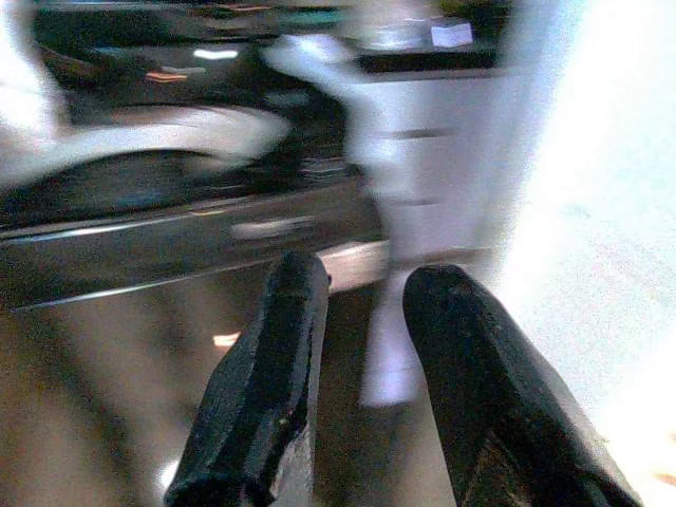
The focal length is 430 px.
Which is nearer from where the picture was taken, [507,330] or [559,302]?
[507,330]

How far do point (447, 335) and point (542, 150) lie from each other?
0.27 meters

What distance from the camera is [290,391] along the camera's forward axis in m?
0.06

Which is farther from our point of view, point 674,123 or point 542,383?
point 674,123

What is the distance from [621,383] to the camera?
10.61 inches

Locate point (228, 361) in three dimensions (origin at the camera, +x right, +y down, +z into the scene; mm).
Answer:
(-17, 18, 67)

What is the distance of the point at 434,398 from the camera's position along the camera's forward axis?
0.08 metres

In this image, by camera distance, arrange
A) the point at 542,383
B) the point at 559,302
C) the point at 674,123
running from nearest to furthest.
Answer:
the point at 542,383 < the point at 674,123 < the point at 559,302

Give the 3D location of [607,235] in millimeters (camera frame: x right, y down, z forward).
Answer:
(170, -8, 267)

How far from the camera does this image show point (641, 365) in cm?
25.5

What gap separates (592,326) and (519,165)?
127 mm

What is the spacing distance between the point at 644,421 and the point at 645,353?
44 millimetres

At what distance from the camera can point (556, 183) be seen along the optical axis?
0.30 metres

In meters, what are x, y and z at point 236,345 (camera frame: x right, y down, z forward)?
(-0.017, 0.016, 0.071)

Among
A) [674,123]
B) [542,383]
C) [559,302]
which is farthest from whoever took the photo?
[559,302]

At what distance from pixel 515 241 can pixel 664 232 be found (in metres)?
0.12

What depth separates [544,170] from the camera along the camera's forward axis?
305mm

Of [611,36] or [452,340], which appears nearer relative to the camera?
[452,340]

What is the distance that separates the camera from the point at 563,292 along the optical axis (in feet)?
1.01

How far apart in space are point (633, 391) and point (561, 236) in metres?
0.11

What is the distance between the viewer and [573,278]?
297 mm

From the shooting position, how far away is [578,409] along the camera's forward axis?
63 millimetres

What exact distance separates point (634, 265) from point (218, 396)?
10.69 inches
